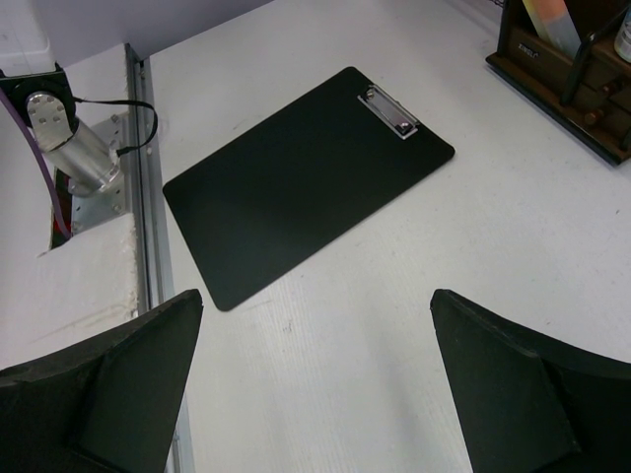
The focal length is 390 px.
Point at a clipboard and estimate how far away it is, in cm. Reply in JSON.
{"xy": [257, 207], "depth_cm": 45.5}
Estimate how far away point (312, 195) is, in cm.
44.4
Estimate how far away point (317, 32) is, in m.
0.587
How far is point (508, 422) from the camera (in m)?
0.090
